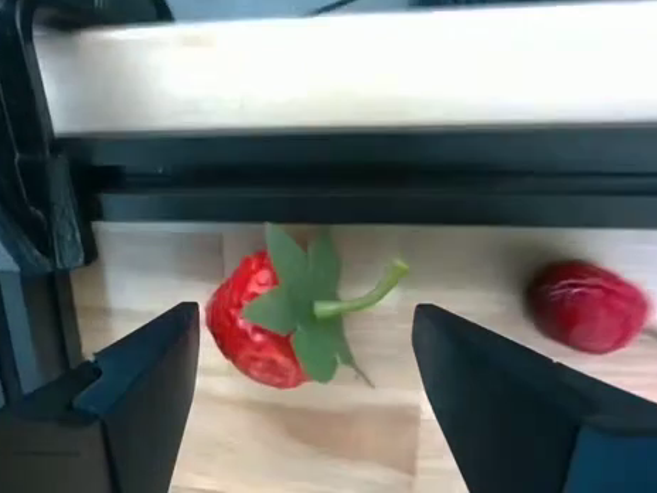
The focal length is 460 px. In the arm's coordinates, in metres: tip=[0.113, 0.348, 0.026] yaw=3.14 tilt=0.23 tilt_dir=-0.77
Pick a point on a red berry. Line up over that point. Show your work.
Red berry: pixel (586, 305)
Going straight down, the gripper lands at: (308, 322)
Offset right in the picture ≈ 0.063 m
Offset up in the picture ≈ 0.006 m
Picture right, in the arm's axes = (cos(yaw), sin(yaw)) = (cos(3.14), sin(3.14)) = (-1.000, 0.002)
Picture up, in the arm's axes = (-sin(yaw), cos(yaw)) = (-0.002, -1.000)
Move = offset right × picture right + offset up × picture up = 0.063 × (-1.000, 0.002) + 0.006 × (-0.002, -1.000) = (-0.063, -0.006) m
Target = tip + move = (0.113, 0.348) + (-0.063, -0.006) = (0.050, 0.342) m
Distance to move = √((-0.063)² + (-0.006)²) = 0.063 m
Lined up already (within 0.02 m)? 0.063 ≥ 0.02, so no
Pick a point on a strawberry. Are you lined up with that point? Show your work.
Strawberry: pixel (265, 323)
Going straight down, the gripper lands at: (308, 322)
Offset right in the picture ≈ -0.010 m
Offset up in the picture ≈ 0.000 m
Picture right, in the arm's axes = (cos(yaw), sin(yaw)) = (cos(3.14), sin(3.14)) = (-1.000, 0.002)
Picture up, in the arm's axes = (-sin(yaw), cos(yaw)) = (-0.002, -1.000)
Move = offset right × picture right + offset up × picture up = -0.010 × (-1.000, 0.002) + 0.000 × (-0.002, -1.000) = (0.010, 0.000) m
Target = tip + move = (0.113, 0.348) + (0.010, 0.000) = (0.123, 0.348) m
Distance to move = √(0.010² + 0.000²) = 0.010 m
Lined up (within 0.02 m)? 0.010 < 0.02, so yes
